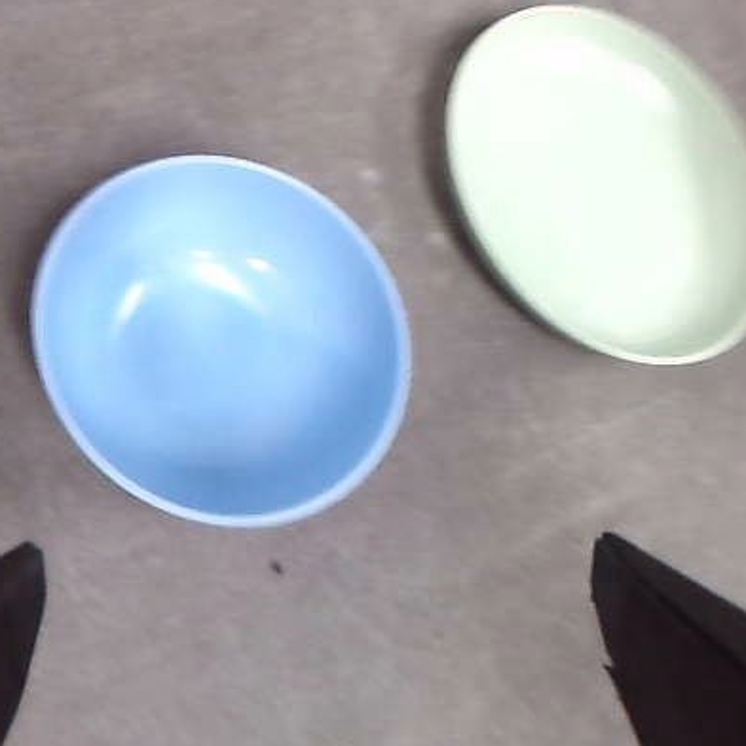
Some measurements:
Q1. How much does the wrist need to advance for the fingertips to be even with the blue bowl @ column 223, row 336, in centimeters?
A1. 22.9 centimeters

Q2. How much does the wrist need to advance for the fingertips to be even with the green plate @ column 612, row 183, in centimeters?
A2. 36.5 centimeters

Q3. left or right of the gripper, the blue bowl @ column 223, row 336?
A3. Left

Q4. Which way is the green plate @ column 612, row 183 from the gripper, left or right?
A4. Right

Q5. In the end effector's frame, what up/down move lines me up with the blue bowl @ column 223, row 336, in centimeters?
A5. Down by 4.5 centimeters

